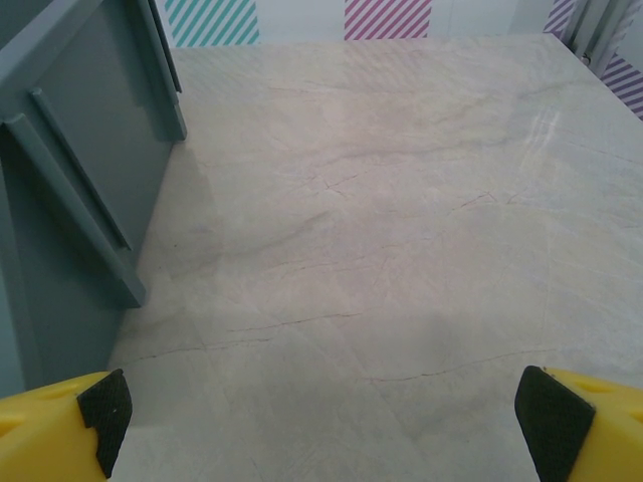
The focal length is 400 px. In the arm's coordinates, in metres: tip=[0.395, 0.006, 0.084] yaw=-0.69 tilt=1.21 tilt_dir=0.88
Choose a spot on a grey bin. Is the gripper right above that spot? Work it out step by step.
Grey bin: pixel (92, 125)
Where the gripper would land: (324, 469)
Gap right in the picture: about -0.095 m
Gap up in the picture: about 0.111 m
Picture right, in the arm's axes = (cos(yaw), sin(yaw)) = (cos(-0.69), sin(-0.69)) = (0.771, -0.637)
Picture up, in the arm's axes = (-sin(yaw), cos(yaw)) = (0.637, 0.771)
Move = gap right * picture right + gap up * picture up = -0.095 * (0.771, -0.637) + 0.111 * (0.637, 0.771) = (-0.003, 0.146) m
Target = tip + move = (0.395, 0.006) + (-0.003, 0.146) = (0.392, 0.152) m
Length of the move = sqrt((-0.003)^2 + 0.146^2) = 0.146 m
Lined up (within 0.02 m)? 0.146 >= 0.02, so no
